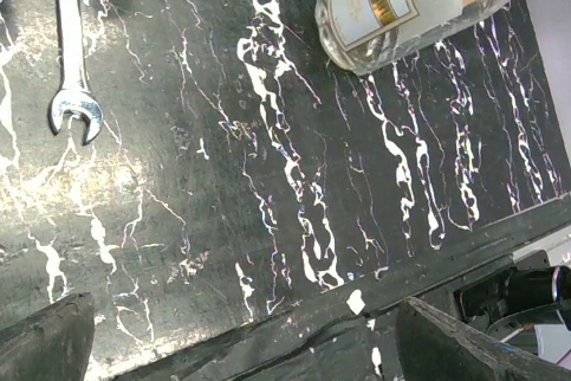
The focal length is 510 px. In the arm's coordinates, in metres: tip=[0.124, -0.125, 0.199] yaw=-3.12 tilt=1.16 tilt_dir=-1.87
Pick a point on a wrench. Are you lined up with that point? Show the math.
Wrench: at (73, 101)
Going straight down, the gripper lands at: (60, 323)
Gap right in the image ≈ -0.002 m
Gap up in the image ≈ 0.139 m
Image right, in the arm's axes = (cos(yaw), sin(yaw)) = (cos(-3.12), sin(-3.12)) = (-1.000, -0.022)
Image up, in the arm's axes = (-sin(yaw), cos(yaw)) = (0.022, -1.000)
Move = gap right × image right + gap up × image up = -0.002 × (-1.000, -0.022) + 0.139 × (0.022, -1.000) = (0.005, -0.139) m
New position = tip + move = (0.124, -0.125) + (0.005, -0.139) = (0.129, -0.264) m
Distance to move = √(0.005² + (-0.139)²) = 0.139 m
Lined up (within 0.02 m)? 0.139 ≥ 0.02, so no
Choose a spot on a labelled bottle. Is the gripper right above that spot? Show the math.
Labelled bottle: at (401, 2)
Going straight down, the gripper lands at: (60, 323)
Gap right in the image ≈ 0.212 m
Gap up in the image ≈ 0.244 m
Image right, in the arm's axes = (cos(yaw), sin(yaw)) = (cos(-3.12), sin(-3.12)) = (-1.000, -0.022)
Image up, in the arm's axes = (-sin(yaw), cos(yaw)) = (0.022, -1.000)
Move = gap right × image right + gap up × image up = 0.212 × (-1.000, -0.022) + 0.244 × (0.022, -1.000) = (-0.207, -0.249) m
New position = tip + move = (0.124, -0.125) + (-0.207, -0.249) = (-0.083, -0.374) m
Distance to move = √((-0.207)² + (-0.249)²) = 0.324 m
Lined up (within 0.02 m)? 0.324 ≥ 0.02, so no
